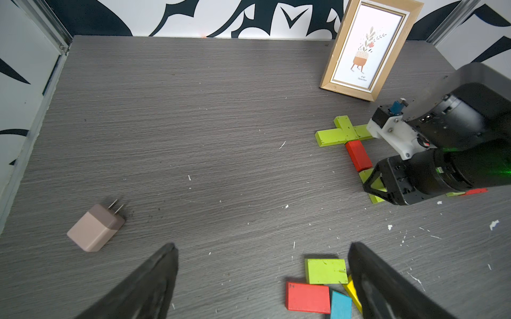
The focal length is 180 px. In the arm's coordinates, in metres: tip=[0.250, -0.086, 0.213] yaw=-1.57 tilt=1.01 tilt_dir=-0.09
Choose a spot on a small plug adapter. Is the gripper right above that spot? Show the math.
Small plug adapter: at (95, 227)
Spot straight below the gripper: (241, 262)
Offset right in the picture ≈ -0.200 m
Offset up in the picture ≈ 0.036 m
Picture right, in the arm's axes = (cos(yaw), sin(yaw)) = (cos(-1.57), sin(-1.57)) = (0.001, -1.000)
Picture up, in the arm's axes = (-sin(yaw), cos(yaw)) = (1.000, 0.001)
Move = offset right * picture right + offset up * picture up = -0.200 * (0.001, -1.000) + 0.036 * (1.000, 0.001) = (0.036, 0.200) m
Target = tip + move = (0.250, -0.086) + (0.036, 0.200) = (0.286, 0.114) m
Distance to move = sqrt(0.036^2 + 0.200^2) = 0.203 m
Lined up (within 0.02 m)? 0.203 >= 0.02, so no
